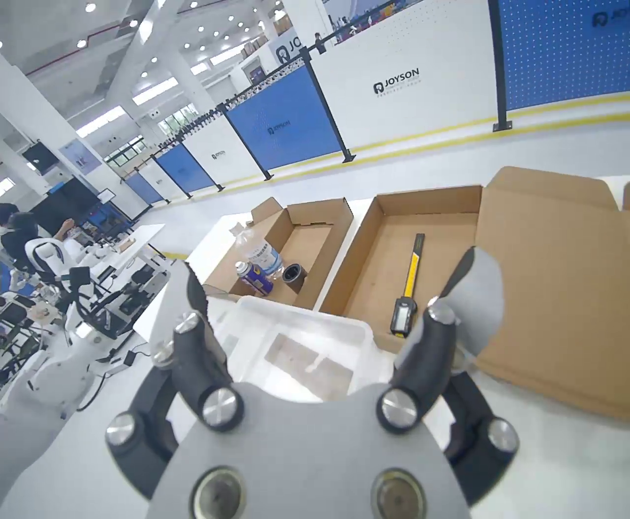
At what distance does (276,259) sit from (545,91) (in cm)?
228.4

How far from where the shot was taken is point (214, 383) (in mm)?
67

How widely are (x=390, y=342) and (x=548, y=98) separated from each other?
234.3cm

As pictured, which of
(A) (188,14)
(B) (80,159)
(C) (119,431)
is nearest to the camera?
(C) (119,431)

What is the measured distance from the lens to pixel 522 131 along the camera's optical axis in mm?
1634

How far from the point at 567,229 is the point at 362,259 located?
332mm

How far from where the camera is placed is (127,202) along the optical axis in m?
5.633

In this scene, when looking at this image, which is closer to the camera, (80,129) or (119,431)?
(119,431)

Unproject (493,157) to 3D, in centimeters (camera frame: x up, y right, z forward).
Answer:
(66.8, 128.7, 162.3)

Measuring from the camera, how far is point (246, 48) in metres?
4.361

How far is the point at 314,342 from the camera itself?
0.449 m

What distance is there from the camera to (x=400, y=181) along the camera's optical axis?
1.985m

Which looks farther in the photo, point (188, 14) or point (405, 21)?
point (188, 14)

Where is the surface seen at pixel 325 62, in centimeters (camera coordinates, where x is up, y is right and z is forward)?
(170.7, 11.0, 205.9)

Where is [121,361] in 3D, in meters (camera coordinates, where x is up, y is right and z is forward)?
(-1.054, -1.815, 2.124)

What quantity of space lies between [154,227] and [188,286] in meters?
2.808

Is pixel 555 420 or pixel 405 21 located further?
pixel 405 21

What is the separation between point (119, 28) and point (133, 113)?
189.6 centimetres

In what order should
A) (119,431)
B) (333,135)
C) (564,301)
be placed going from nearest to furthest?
(119,431)
(564,301)
(333,135)

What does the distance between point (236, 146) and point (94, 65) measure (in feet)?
12.645

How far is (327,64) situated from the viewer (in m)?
2.064

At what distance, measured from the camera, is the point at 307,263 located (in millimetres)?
609

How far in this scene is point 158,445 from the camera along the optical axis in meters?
0.065
